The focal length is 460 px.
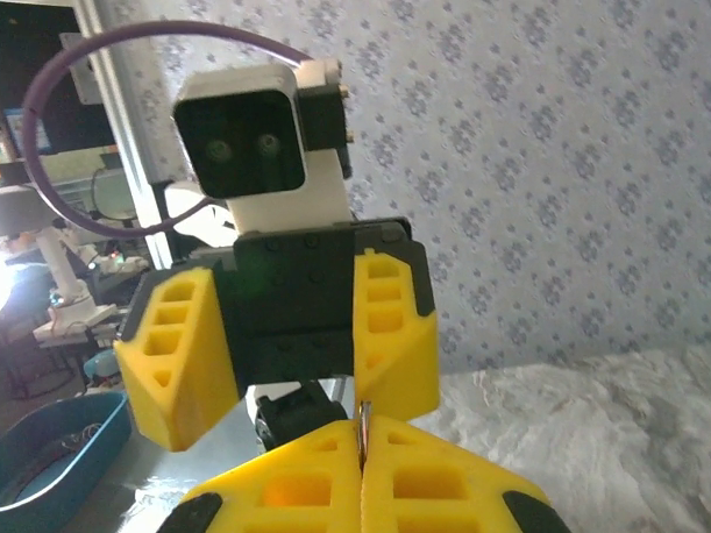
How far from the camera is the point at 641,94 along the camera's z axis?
639 millimetres

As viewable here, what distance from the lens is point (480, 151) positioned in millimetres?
677

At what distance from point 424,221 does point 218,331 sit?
1.886 feet

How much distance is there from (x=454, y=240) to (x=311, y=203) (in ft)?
1.82

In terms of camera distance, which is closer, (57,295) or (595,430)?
(595,430)

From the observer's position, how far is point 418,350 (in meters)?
0.13

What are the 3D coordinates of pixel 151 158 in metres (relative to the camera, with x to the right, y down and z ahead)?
(-0.323, -0.170, 0.718)

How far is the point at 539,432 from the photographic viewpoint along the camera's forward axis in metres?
0.55

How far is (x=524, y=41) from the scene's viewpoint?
2.079 ft

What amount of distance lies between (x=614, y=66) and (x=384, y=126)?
0.33 metres

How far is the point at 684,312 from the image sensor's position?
0.72 metres

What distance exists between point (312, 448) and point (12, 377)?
3620 millimetres

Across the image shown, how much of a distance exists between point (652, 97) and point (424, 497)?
75.1 cm

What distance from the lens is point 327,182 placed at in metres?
0.18

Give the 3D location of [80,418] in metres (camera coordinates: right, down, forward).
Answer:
(-0.444, 0.246, 0.727)

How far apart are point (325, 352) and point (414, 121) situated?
1.799ft

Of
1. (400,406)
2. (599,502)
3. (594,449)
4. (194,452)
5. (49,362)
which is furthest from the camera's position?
(49,362)

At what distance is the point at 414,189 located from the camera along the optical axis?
0.70 m

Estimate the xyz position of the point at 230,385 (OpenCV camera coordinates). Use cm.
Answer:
(-4.8, 4.6, 17.6)

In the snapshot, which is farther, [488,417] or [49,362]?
[49,362]

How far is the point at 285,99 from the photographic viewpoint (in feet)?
0.50

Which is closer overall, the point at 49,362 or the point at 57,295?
the point at 57,295

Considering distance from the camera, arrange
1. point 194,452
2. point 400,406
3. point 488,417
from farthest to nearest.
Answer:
point 194,452
point 488,417
point 400,406
